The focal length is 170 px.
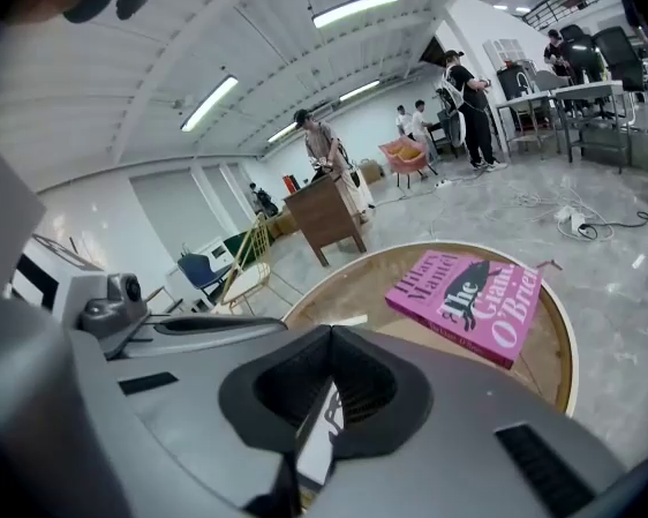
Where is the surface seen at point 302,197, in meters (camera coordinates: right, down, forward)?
(-0.175, -0.489, 1.341)

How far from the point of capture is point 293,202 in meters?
1.38

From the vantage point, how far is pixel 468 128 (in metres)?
1.36

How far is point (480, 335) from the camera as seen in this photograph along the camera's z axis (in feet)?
0.55

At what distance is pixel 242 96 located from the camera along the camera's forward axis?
224.6 cm

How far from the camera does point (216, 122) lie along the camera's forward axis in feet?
8.38

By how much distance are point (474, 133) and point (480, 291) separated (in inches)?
97.22

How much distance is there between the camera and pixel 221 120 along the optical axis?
2.59 m

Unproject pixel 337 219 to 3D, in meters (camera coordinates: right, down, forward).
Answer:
(0.107, -0.319, 1.387)

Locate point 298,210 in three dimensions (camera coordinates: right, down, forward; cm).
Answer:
(-21.9, -40.2, 141.1)

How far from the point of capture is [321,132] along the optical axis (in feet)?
5.69

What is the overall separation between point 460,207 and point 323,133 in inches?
66.29

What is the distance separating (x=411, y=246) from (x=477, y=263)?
0.22 meters

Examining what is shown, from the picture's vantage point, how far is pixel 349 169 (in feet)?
6.77

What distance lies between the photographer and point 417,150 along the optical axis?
2.34 meters

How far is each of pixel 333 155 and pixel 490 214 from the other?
1.68m
